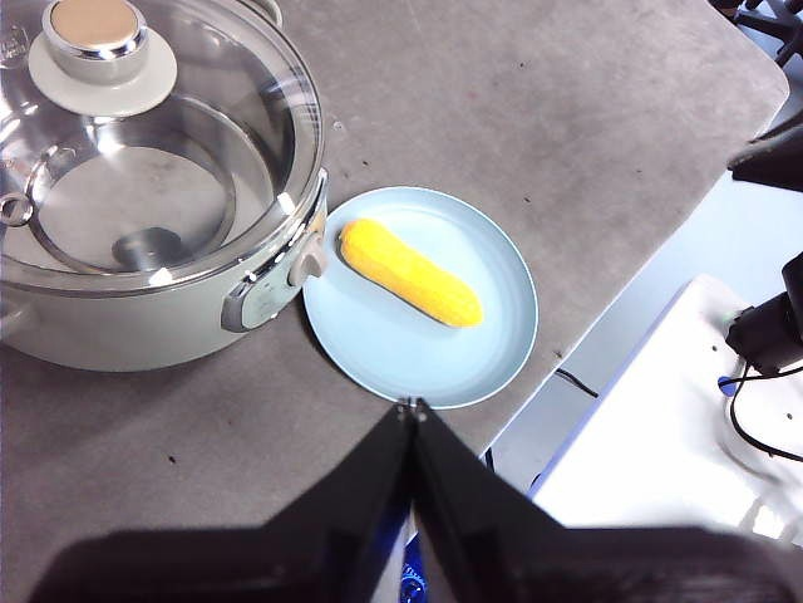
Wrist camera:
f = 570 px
Side to side, the width of the corn located at (372, 250) is about 4.0 cm.
Tip to tip, the corn located at (372, 250) measures about 13.4 cm.
The vector from the corn located at (372, 250) to the lid located at (146, 187) has a length of 17.1 cm.
